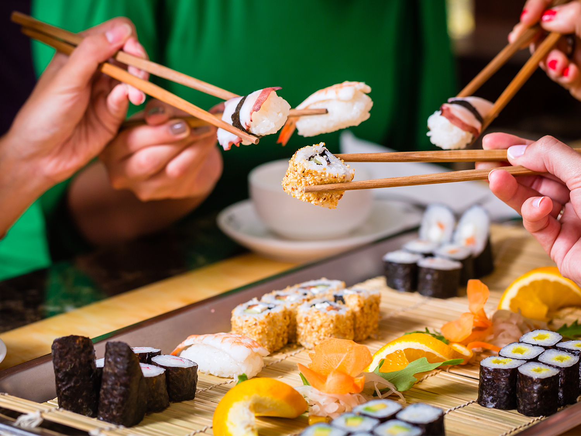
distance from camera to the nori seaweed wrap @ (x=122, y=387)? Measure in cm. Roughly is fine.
50cm
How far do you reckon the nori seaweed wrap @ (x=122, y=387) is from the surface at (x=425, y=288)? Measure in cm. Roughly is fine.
29cm
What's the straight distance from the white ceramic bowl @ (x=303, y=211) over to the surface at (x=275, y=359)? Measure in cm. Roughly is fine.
20cm
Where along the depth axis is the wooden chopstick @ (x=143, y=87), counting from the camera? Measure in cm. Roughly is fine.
60cm
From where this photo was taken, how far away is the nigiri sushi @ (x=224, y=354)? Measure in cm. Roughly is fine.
58cm
